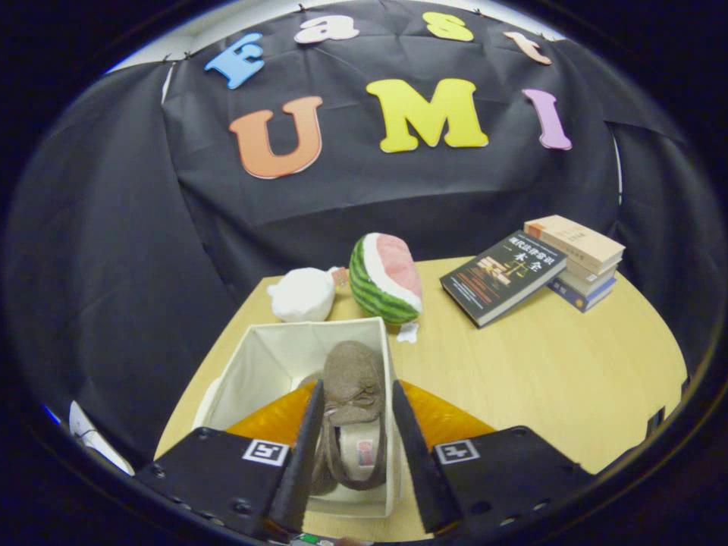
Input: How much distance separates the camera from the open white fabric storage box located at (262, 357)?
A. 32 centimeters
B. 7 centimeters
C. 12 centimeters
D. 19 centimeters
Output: A
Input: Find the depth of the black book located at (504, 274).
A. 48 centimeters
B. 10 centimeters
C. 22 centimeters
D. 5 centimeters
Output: A
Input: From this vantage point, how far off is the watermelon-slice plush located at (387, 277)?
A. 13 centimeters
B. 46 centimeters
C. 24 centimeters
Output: B
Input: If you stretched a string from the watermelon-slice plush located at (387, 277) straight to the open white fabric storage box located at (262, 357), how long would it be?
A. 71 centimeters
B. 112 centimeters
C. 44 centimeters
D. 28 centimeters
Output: D
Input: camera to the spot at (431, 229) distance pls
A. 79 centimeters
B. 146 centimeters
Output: A
